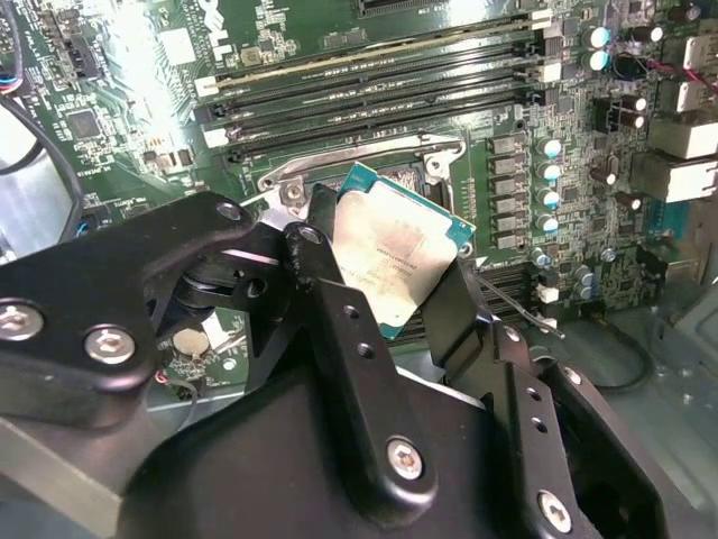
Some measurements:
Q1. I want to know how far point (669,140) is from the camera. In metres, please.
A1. Roughly 0.208 metres.

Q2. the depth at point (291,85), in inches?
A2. About 7.8 inches.

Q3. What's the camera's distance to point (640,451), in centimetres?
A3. 9.4 centimetres from the camera.

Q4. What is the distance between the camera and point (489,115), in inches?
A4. About 8.4 inches from the camera.

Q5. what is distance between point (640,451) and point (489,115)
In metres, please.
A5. They're about 0.164 metres apart.

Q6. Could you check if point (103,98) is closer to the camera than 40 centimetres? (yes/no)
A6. Yes

